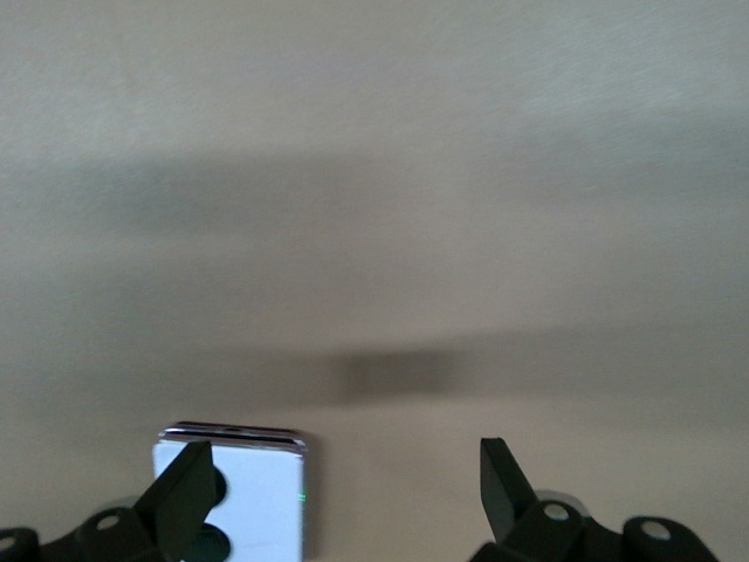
Which direction along each gripper axis, and how far, to get the fingertips on the phone? Use a full sentence. In gripper coordinates, the offset from the fingertips to the phone is 50 mm to the left, 66 mm down and 56 mm forward.
